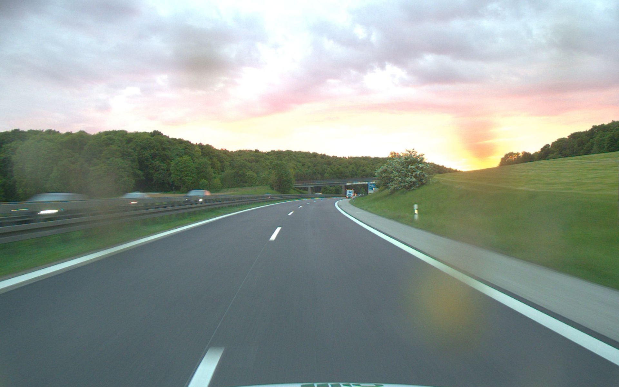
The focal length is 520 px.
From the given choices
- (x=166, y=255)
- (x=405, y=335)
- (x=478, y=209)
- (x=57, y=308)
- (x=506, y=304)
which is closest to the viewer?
(x=405, y=335)

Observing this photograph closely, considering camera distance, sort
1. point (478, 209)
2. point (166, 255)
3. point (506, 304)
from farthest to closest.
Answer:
point (478, 209), point (166, 255), point (506, 304)

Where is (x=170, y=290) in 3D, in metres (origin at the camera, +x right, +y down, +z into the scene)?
(-2.19, 1.45, 7.91)

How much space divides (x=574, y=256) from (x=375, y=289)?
5206mm

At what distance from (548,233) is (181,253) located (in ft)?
31.9

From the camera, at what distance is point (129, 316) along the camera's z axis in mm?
6272

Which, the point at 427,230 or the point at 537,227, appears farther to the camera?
the point at 427,230

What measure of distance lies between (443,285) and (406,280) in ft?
2.44

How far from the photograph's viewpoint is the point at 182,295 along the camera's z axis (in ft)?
25.0

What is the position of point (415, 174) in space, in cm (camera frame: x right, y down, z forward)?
(1108, -162, 5697)

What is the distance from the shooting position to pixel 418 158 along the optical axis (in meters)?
57.1

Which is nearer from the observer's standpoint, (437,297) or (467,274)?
(437,297)

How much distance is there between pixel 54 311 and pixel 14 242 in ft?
14.8

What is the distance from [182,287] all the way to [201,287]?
292 millimetres

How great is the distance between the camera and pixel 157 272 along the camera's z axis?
32.0 ft

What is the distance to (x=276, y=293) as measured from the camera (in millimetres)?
7735

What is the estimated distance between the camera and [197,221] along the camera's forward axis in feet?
82.4

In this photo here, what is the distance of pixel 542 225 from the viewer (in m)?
15.9

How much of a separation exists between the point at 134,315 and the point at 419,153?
53.0 meters

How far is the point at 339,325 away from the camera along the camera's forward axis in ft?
19.7

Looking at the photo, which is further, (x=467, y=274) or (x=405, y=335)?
(x=467, y=274)

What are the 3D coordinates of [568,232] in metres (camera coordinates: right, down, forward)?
(7.08, 1.11, 14.54)

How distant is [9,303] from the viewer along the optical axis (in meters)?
7.06
